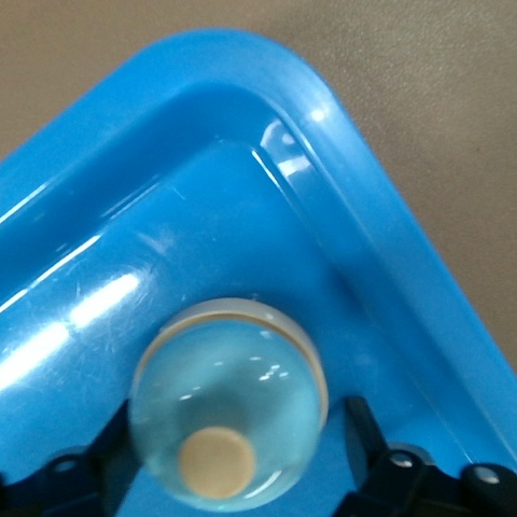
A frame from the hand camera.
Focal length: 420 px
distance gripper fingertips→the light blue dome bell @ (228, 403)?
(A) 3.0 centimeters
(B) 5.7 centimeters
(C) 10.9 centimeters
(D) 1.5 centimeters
(B)
